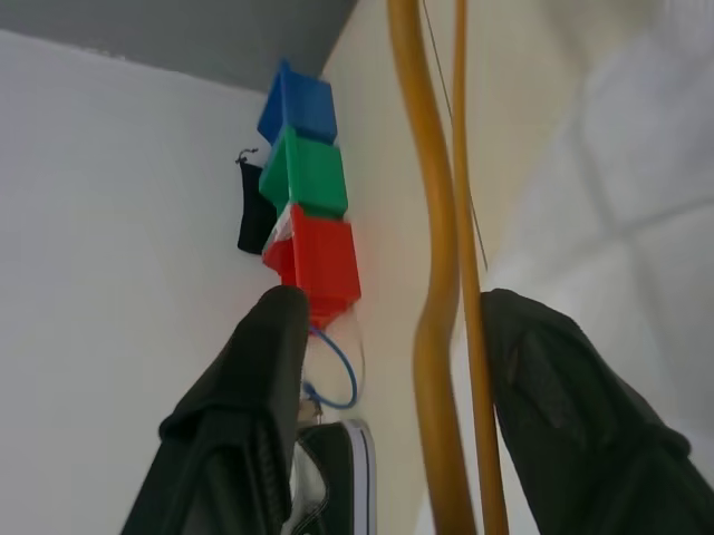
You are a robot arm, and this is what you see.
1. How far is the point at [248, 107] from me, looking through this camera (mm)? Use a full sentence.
From the viewpoint of this photo, the point at [248, 107] is 813 mm away.
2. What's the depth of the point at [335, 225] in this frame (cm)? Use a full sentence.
The range from the camera to the point at [335, 225] is 52.6 cm.
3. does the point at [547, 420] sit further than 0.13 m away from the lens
No
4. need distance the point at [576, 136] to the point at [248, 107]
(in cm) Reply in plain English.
Straight-line distance, the point at [576, 136] to the point at [248, 107]: 69.6 cm.
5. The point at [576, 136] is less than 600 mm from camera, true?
Yes
